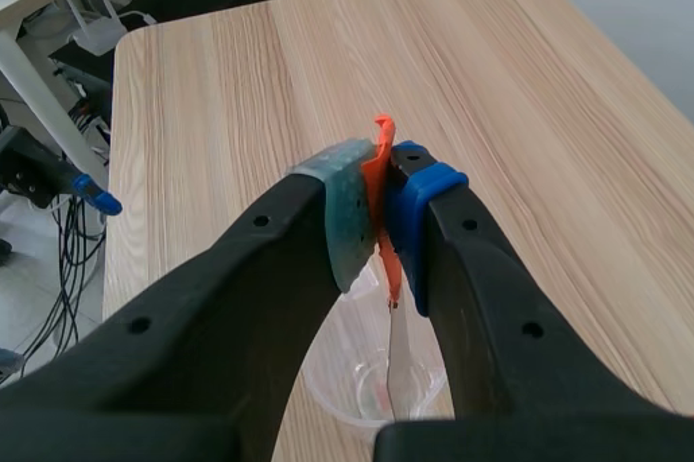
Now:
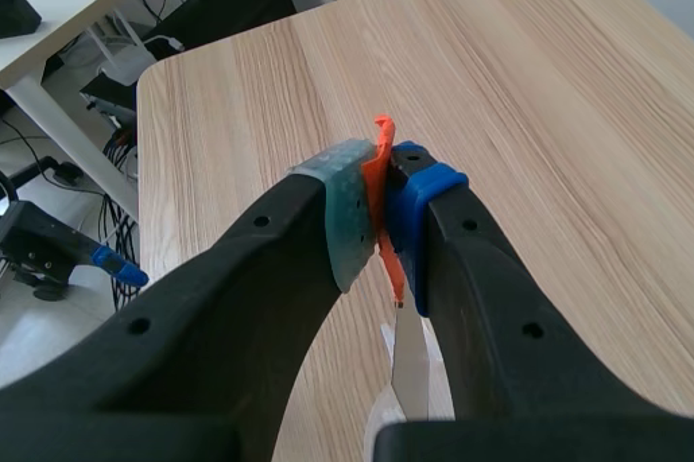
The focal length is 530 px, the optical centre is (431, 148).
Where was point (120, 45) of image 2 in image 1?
[92, 17]
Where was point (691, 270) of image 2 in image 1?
[599, 244]
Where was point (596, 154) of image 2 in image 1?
[531, 144]
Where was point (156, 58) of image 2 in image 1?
[132, 29]
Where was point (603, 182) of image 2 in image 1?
[533, 167]
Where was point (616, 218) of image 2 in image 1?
[541, 198]
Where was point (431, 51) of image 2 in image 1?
[396, 44]
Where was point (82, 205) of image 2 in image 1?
hidden
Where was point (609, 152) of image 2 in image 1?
[542, 144]
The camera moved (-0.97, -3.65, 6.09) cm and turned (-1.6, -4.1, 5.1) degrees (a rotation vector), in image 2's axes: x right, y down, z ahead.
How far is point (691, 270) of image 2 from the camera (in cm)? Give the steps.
Same point in image 1: (599, 244)
Lens distortion: small
Corrected for the turn = (599, 244) rotated by (1.6, 4.1, -5.1) degrees = (648, 214)
Shift in y = 214 - 270 = -56 px
Pixels from centre = 214 - 148 = 66 px
Depth = (focal length * move down - pixels from centre * move ahead) / shift = (530 * (-3.65) - 66 * 6.09) / (-56) = (-1934.5 - 401.94) / (-56) = -2336.44 / (-56) = 41.7 cm
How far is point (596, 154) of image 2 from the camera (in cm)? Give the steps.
Same point in image 1: (531, 144)
Lens distortion: small
Corrected for the turn = (531, 144) rotated by (1.6, 4.1, -5.1) degrees = (570, 118)
Shift in y = 118 - 154 = -36 px
Pixels from centre = 118 - 148 = -30 px
Depth = (focal length * move down - pixels from centre * move ahead) / shift = (530 * (-3.65) - (-30) * 6.09) / (-36) = (-1934.5 - (-182.7)) / (-36) = -1751.8 / (-36) = 48.7 cm
